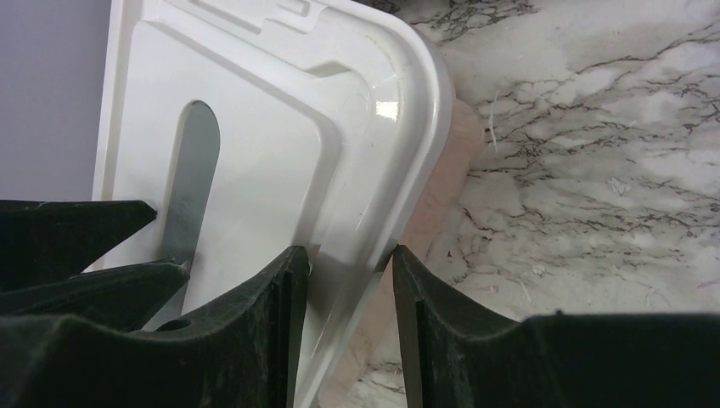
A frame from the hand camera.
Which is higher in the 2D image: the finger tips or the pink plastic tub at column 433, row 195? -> the pink plastic tub at column 433, row 195
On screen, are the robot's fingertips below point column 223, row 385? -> no
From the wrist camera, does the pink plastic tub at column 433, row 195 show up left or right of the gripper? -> right
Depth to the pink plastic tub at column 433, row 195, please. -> about 274 mm
